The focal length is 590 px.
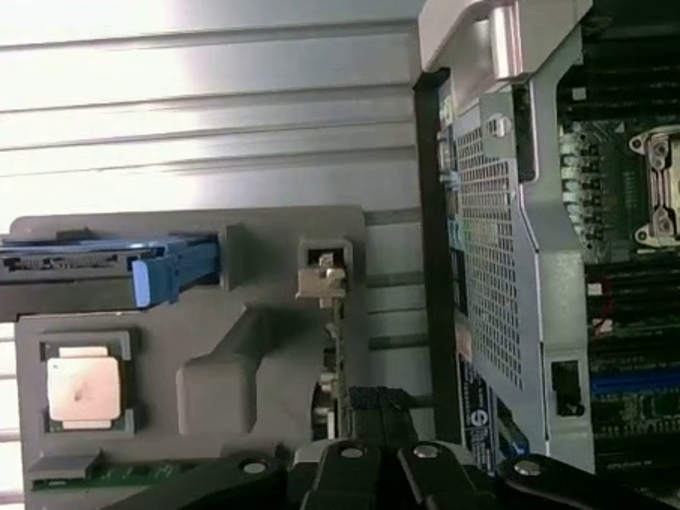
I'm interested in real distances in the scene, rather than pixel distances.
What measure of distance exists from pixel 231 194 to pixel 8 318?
0.173 metres

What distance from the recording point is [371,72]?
365 millimetres

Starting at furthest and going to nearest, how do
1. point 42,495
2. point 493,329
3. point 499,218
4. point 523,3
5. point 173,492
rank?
1. point 42,495
2. point 493,329
3. point 499,218
4. point 523,3
5. point 173,492

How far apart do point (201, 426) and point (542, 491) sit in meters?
0.164

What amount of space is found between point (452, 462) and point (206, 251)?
22.2cm

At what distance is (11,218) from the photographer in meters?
0.372

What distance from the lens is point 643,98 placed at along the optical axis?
347 millimetres

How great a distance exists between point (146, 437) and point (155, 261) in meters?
0.201

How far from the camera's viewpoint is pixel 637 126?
1.146 feet

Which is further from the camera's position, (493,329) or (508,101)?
(493,329)

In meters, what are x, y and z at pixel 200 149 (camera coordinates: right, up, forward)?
(-0.087, 0.066, 0.369)

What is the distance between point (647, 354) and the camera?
1.162 feet

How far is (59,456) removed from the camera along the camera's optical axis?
36.8 cm

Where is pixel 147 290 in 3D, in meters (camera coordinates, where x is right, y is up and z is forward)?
(-0.067, -0.012, 0.208)

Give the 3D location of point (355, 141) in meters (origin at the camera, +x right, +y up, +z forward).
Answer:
(0.009, 0.071, 0.369)

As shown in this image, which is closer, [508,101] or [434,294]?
[508,101]

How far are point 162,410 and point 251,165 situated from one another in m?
0.162

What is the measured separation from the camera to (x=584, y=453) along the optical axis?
0.211m

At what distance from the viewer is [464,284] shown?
12.95 inches

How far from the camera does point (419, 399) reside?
382mm

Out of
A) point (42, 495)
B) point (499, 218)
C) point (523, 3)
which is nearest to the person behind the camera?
point (523, 3)

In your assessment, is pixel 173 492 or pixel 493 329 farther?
pixel 493 329

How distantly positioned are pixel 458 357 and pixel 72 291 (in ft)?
0.752
